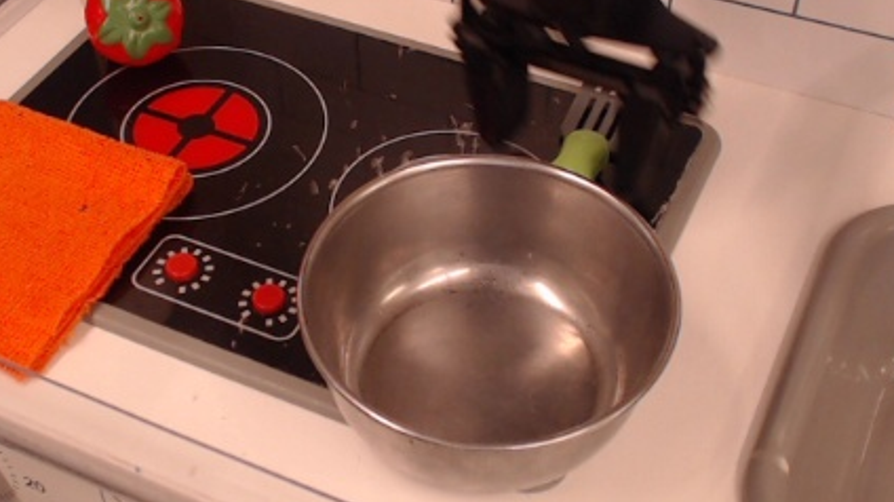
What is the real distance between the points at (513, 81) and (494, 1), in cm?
4.1
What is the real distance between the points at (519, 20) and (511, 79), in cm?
2.3
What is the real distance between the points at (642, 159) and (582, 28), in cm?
5.3
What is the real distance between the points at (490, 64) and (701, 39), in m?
0.078
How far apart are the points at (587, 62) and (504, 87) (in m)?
0.039
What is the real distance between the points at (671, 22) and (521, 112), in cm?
8.4
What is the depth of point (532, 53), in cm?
46.9
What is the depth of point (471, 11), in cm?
47.8
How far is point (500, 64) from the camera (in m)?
0.473
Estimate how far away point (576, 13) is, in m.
0.439
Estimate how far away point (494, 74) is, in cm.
47.2
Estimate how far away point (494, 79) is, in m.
0.473
